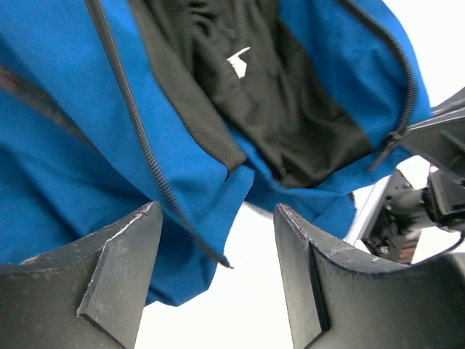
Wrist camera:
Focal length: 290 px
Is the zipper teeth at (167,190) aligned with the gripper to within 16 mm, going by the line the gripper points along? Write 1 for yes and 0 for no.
0
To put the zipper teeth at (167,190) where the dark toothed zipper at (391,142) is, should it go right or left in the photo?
right
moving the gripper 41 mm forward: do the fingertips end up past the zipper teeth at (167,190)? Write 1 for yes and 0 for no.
1
